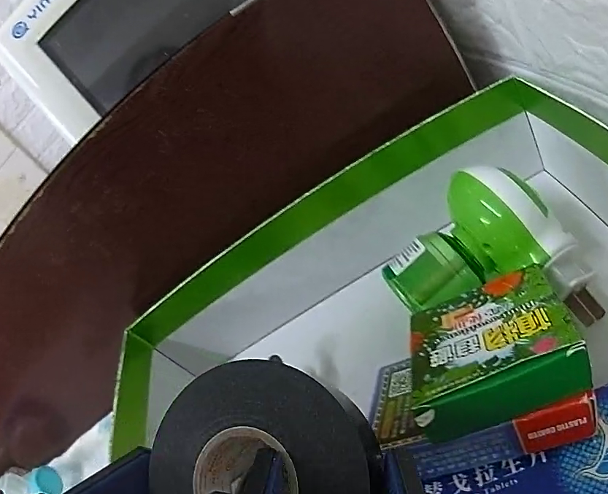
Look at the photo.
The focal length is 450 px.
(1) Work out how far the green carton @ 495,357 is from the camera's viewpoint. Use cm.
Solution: 12.6
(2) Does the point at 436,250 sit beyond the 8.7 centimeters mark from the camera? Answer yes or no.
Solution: Yes.
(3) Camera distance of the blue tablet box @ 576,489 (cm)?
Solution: 11.0
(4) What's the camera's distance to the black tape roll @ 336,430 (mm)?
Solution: 105
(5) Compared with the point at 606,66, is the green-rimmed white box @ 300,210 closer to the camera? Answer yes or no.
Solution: No.
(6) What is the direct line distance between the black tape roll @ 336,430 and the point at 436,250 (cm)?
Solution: 10.1
